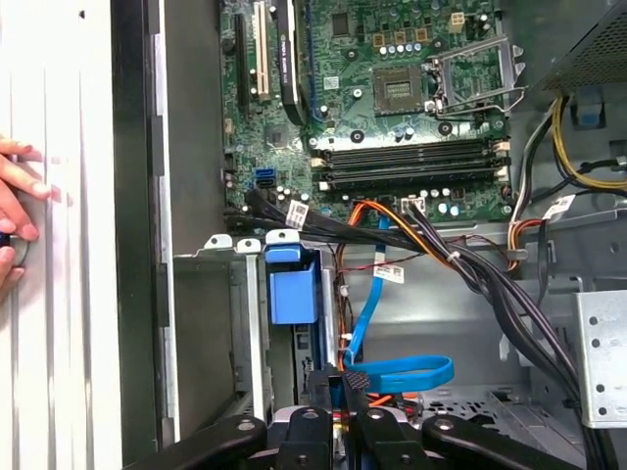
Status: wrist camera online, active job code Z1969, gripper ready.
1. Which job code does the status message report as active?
The active job code is Z1969.
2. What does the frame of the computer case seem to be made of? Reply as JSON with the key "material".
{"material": "metal"}
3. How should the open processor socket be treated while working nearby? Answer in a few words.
Avoid touching its delicate contacts.
4. What distance is the spot near (220, 324) from the camera at? (Unit: centimeters)
32.6 cm
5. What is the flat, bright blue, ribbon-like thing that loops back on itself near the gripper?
It is a flat blue cable.
